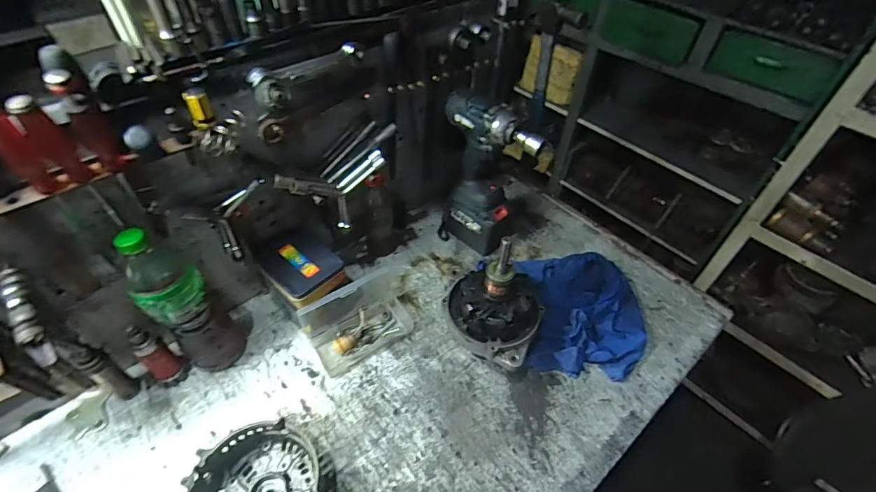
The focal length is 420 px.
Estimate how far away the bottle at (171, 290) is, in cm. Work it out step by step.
Edges: (117, 234), (237, 360)
Real size across the view ≈ 24.1 cm
Size in pixels = √((237 − 117)² + (360 − 234)²) = 174 px
Distance from the camera = focal length × real size ÷ size in pixels = 420 × 24.1 ÷ 174 = 58.2 cm
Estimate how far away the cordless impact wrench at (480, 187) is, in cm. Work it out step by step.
Edges: (481, 96), (482, 256)
Real size across the view ≈ 28.5 cm
Size in pixels = √((482 − 481)² + (256 − 96)²) = 160 px
Distance from the camera = focal length × real size ÷ size in pixels = 420 × 28.5 ÷ 160 = 74.8 cm
